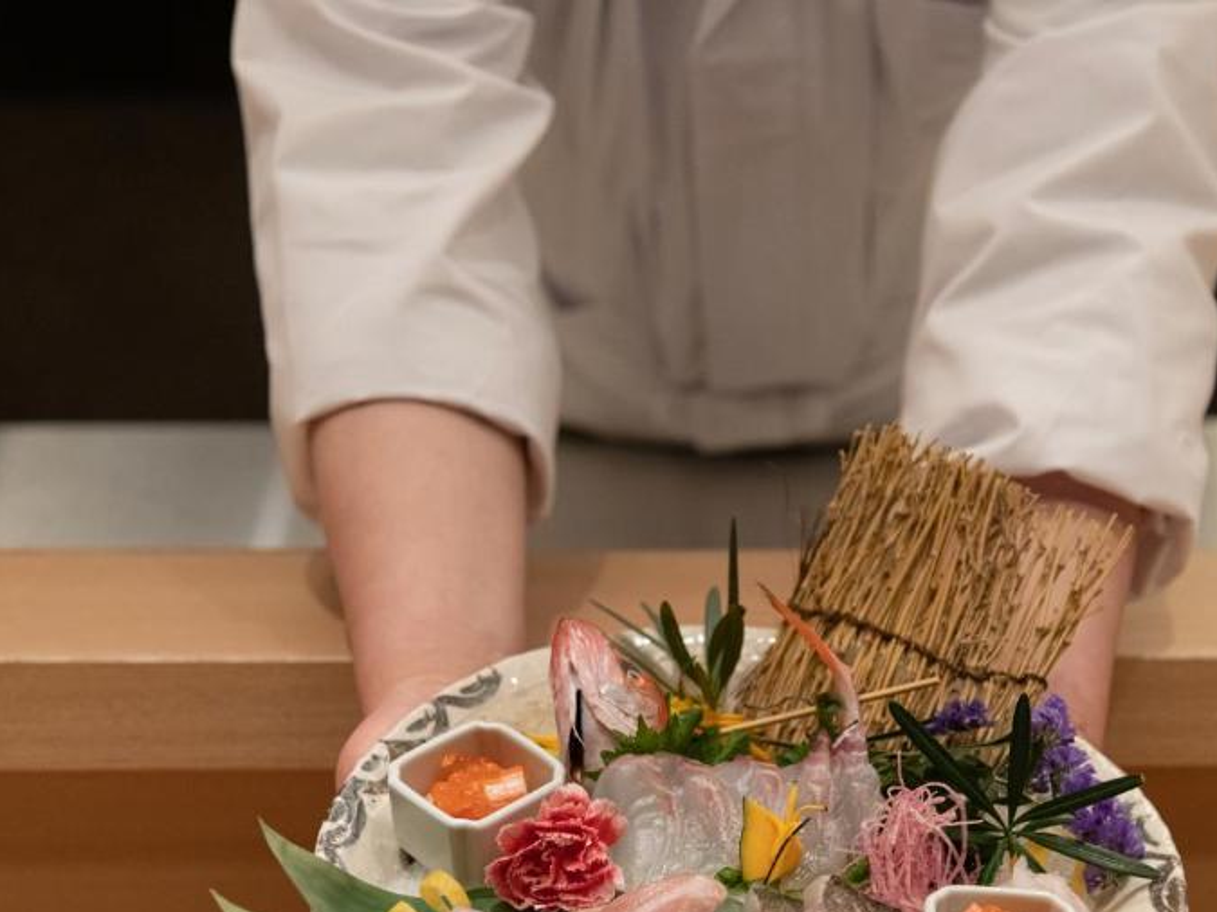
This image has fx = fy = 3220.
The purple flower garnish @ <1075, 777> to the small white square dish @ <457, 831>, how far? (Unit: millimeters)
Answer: 234 millimeters
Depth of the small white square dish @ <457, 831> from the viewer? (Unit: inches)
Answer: 46.8 inches
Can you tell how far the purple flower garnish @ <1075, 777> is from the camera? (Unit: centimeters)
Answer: 122.0 centimeters
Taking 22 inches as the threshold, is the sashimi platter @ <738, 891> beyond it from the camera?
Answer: Yes
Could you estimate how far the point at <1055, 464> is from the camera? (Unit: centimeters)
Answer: 138.0 centimeters
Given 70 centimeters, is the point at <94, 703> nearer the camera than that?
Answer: No
